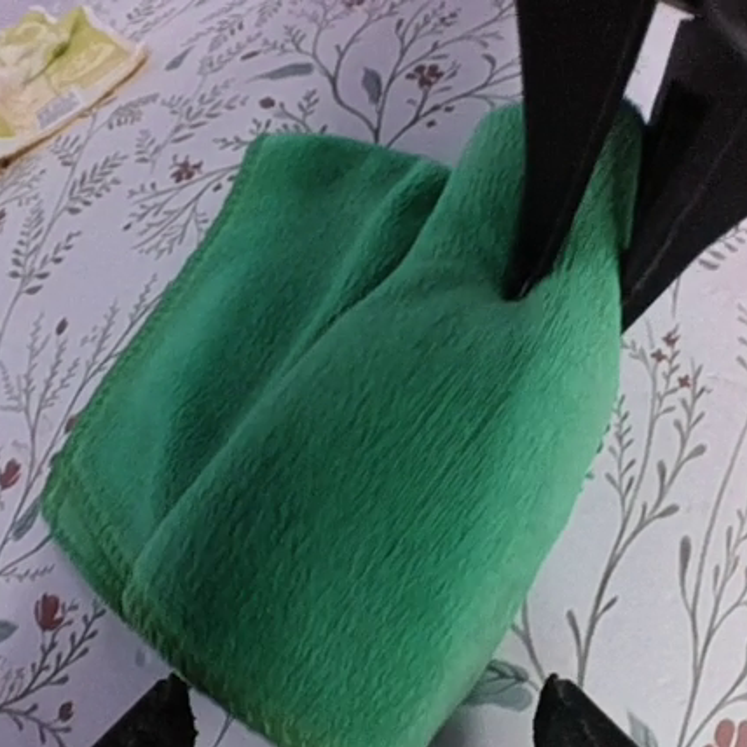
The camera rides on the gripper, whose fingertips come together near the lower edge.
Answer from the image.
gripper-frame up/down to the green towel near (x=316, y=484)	Up 3 centimeters.
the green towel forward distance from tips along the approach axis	2 centimeters.
